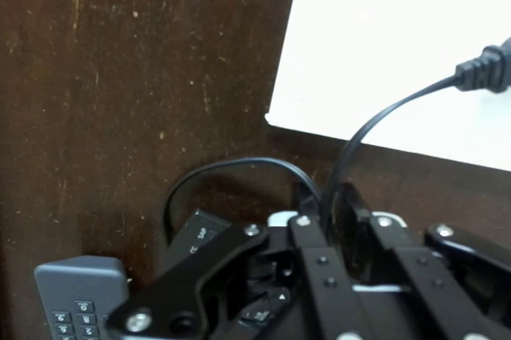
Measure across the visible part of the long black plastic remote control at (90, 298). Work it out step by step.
Physical size ≈ 4.8 cm
Edge pixels: (44, 308), (128, 291)
Apparent size = √((128 − 44)² + (308 − 291)²) = 86 px
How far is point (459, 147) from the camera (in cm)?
17.7
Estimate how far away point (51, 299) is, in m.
0.188
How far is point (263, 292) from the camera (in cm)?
12.4
